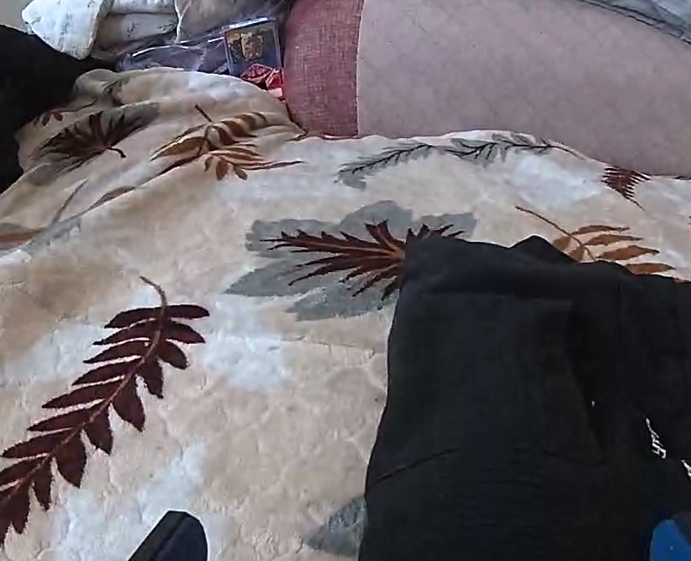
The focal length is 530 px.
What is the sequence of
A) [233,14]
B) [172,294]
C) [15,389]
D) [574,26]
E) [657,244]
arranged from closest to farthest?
[15,389] < [172,294] < [657,244] < [574,26] < [233,14]

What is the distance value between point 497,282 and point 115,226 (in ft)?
0.83

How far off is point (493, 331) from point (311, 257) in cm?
16.2

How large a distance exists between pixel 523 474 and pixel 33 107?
2.174ft

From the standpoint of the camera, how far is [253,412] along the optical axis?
0.720ft

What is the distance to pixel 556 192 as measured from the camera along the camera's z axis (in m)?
0.39

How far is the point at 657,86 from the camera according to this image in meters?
0.45

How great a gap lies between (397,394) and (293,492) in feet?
0.19

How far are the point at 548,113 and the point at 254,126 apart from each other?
29.5cm

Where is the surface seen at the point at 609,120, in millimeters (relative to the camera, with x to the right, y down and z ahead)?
(263, -175, 480)

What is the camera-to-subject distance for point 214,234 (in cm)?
34.8

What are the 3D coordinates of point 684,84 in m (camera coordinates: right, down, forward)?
(0.338, -0.221, 0.442)

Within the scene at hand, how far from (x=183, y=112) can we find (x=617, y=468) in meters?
0.51

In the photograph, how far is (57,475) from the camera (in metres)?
0.19

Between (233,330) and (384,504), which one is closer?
(384,504)

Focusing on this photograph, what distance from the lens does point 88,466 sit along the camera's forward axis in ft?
0.64

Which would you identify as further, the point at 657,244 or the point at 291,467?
the point at 657,244

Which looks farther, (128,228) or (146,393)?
(128,228)

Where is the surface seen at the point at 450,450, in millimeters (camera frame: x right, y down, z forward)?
(29, 47, 139)

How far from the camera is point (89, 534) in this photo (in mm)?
169

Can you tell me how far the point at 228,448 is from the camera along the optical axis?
8.02 inches

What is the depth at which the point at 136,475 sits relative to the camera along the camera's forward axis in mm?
192

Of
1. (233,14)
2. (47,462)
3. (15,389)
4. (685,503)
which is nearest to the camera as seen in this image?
(685,503)
